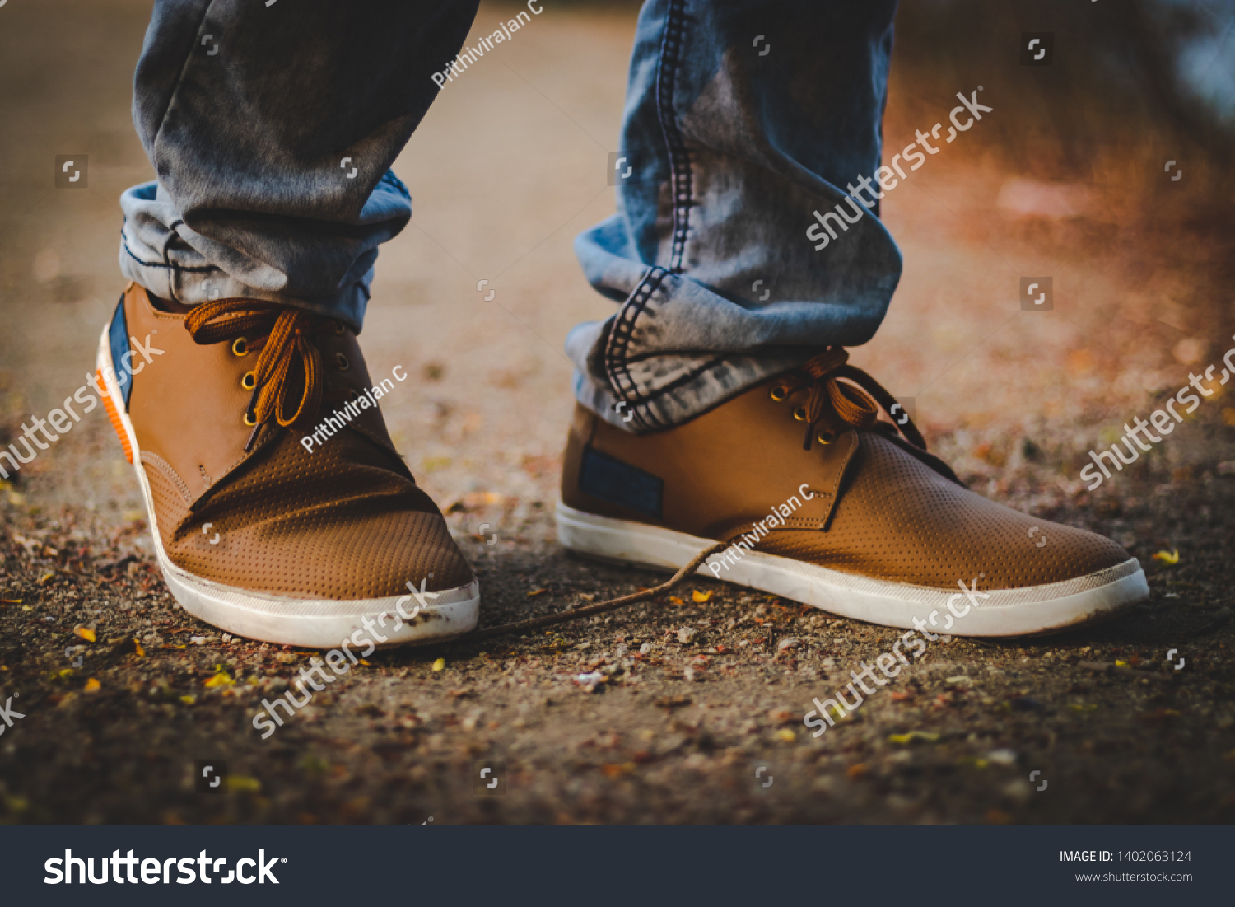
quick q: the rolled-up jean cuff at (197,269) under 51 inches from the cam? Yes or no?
Yes

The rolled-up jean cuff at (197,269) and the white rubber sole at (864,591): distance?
13.6 inches

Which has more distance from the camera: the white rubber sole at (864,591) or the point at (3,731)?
The white rubber sole at (864,591)

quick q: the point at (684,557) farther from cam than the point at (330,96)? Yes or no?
Yes

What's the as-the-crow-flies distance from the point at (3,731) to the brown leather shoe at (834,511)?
14.4 inches

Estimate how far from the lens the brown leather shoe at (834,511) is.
22.8 inches

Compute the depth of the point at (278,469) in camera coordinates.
21.6 inches

